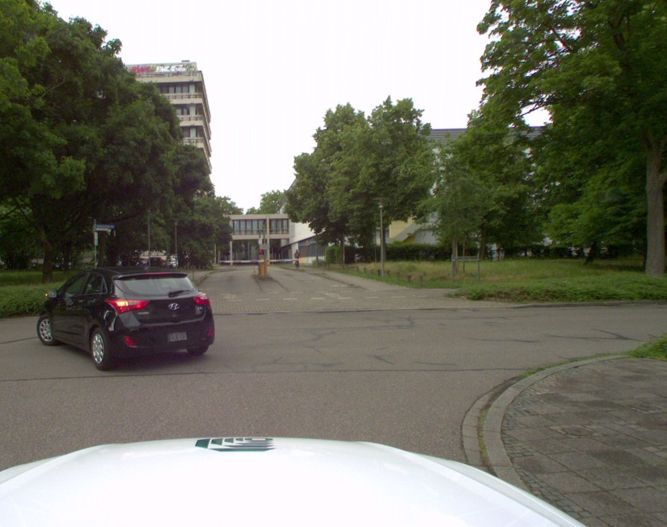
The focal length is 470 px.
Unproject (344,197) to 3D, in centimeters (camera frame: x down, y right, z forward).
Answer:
(-465, 45, 3485)

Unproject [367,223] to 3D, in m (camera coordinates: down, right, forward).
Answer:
(-2.82, 2.03, 34.90)

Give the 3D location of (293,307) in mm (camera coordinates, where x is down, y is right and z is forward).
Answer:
(1389, -1376, 15176)

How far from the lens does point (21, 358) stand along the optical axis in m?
6.80

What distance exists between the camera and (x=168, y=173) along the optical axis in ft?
65.9

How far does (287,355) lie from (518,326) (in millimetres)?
5823

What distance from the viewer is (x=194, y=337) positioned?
650 cm

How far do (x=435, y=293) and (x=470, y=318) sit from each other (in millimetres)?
6853

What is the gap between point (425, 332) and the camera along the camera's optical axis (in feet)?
33.7

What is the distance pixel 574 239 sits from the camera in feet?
88.8

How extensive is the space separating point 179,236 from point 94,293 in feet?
133

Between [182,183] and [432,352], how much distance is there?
21.8 metres

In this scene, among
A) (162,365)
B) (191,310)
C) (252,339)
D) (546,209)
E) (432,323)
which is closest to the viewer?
(162,365)

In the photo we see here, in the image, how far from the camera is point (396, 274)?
2455cm

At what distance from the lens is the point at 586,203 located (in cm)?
2804

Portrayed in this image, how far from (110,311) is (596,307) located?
14.4 metres

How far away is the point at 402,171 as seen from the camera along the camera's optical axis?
3316 centimetres

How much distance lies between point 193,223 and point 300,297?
30.5 meters

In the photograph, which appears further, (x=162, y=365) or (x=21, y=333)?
(x=21, y=333)

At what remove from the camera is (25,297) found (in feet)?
42.2

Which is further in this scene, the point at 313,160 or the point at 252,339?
the point at 313,160

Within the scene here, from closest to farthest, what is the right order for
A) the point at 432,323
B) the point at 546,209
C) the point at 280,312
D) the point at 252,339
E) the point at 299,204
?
the point at 252,339 → the point at 432,323 → the point at 280,312 → the point at 546,209 → the point at 299,204

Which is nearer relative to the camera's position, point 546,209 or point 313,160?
point 546,209
